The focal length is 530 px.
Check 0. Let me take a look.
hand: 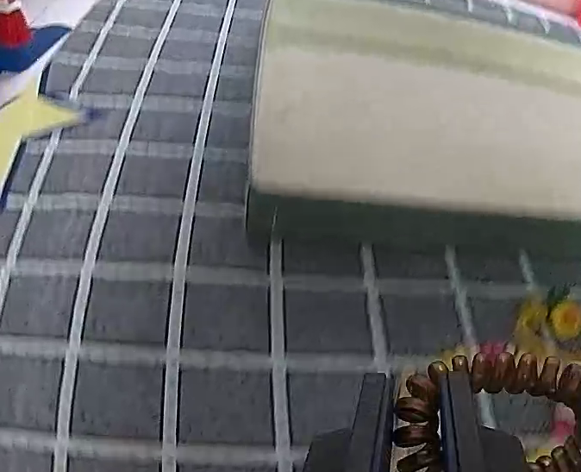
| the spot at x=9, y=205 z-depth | 24.5cm. |
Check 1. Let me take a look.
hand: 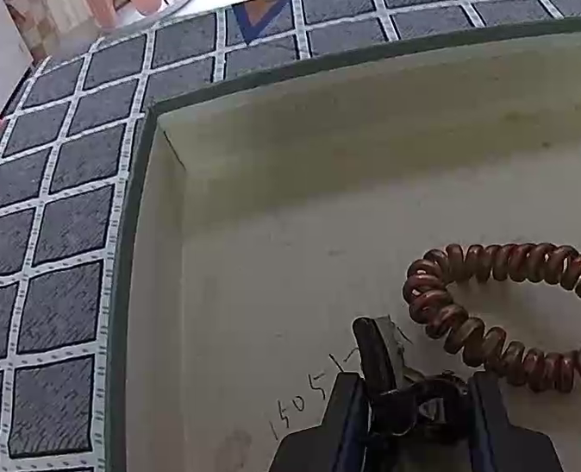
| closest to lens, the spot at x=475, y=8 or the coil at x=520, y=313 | The coil at x=520, y=313. |
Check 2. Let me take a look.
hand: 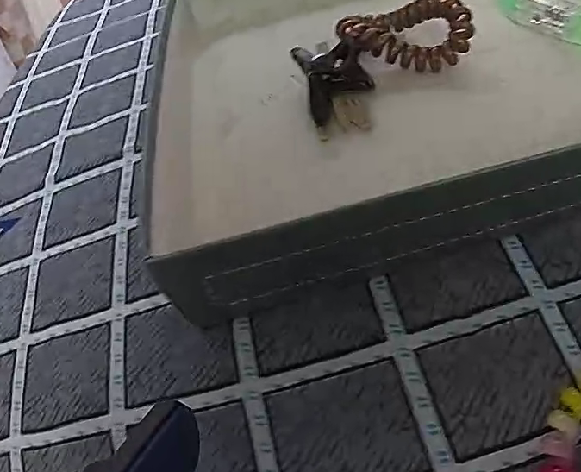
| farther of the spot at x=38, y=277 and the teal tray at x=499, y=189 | The spot at x=38, y=277. |
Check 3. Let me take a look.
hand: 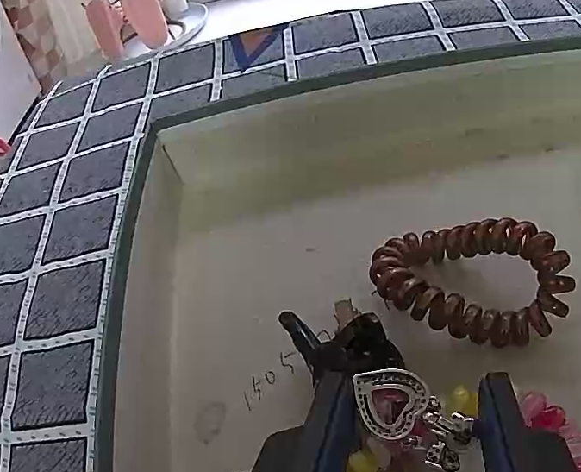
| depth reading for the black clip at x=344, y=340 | 13.9cm. |
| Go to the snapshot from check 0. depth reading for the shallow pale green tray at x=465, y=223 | 23.9cm. |
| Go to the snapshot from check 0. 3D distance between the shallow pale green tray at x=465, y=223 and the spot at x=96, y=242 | 17.3cm. |
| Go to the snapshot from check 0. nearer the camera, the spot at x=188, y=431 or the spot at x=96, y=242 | The spot at x=188, y=431. |
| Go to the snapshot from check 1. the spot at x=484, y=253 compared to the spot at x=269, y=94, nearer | The spot at x=484, y=253. |
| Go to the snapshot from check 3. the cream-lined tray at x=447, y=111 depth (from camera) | 20.6cm. |
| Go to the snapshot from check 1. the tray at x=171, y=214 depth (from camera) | 18.2cm. |
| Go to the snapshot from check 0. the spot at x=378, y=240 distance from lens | 25.0cm. |
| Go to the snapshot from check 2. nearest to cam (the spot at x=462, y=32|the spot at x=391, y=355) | The spot at x=391, y=355. |
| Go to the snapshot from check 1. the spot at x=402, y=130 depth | 18.7cm. |
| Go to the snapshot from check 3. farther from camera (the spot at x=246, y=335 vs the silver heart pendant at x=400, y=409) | The spot at x=246, y=335. |
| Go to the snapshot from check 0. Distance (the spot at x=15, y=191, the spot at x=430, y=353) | 22.0cm. |
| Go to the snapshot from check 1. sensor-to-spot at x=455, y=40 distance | 17.7cm. |
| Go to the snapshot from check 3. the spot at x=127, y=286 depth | 16.3cm. |
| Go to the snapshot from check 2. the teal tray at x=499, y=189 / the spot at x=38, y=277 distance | 17.1cm. |
